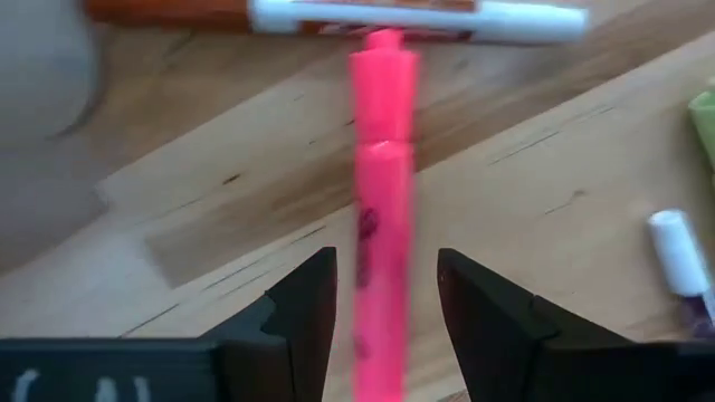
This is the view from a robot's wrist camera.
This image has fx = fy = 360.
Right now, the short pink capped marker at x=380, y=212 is 0.019 meters from the gripper tips.
